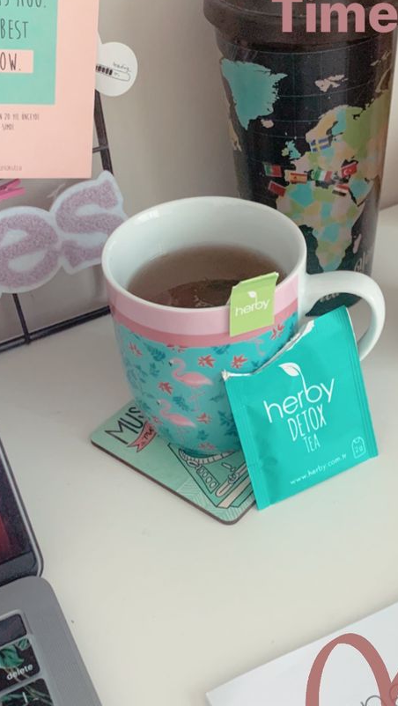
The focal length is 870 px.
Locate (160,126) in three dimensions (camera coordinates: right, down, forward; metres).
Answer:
(-0.03, -0.15, 0.58)

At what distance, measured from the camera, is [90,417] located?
53 cm

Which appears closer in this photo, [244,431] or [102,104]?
[244,431]

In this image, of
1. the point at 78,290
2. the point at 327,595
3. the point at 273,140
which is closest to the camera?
the point at 327,595

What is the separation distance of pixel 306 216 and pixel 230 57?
0.11m

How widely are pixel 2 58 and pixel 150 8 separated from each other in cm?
11

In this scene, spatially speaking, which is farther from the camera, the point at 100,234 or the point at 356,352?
the point at 100,234

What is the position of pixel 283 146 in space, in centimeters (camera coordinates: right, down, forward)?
(5, -12, 51)

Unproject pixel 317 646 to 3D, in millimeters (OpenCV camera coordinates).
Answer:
(54, 135, 397)

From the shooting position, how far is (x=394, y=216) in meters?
0.68

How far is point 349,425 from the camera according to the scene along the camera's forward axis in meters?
0.48

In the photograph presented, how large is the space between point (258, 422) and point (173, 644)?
4.7 inches

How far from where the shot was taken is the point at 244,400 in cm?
45

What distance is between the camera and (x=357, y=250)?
575 millimetres

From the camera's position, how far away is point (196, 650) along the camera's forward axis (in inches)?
16.0

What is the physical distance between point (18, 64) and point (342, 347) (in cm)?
24

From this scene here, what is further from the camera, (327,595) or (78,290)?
(78,290)

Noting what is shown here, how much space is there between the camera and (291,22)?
0.47 metres

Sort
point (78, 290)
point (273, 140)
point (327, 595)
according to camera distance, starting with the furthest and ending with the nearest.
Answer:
point (78, 290) → point (273, 140) → point (327, 595)

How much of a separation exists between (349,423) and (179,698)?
17cm

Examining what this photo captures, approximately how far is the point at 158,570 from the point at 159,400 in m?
0.09

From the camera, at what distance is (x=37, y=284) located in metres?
0.57

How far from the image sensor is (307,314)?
57 cm
